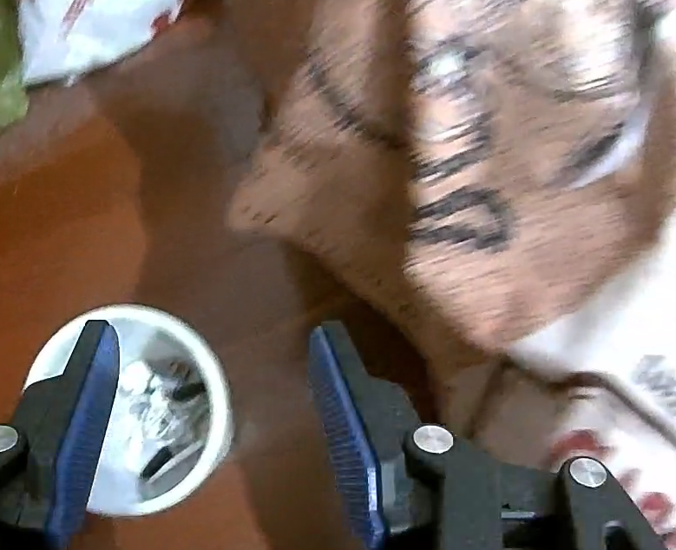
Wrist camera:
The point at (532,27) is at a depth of 19.8 cm.
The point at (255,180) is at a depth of 29.6 cm.
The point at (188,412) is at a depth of 57.9 cm.
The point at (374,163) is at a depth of 27.0 cm.
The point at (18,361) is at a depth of 59.5 cm.
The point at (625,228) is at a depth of 20.2 cm.
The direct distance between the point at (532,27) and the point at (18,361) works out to 66.7 cm.
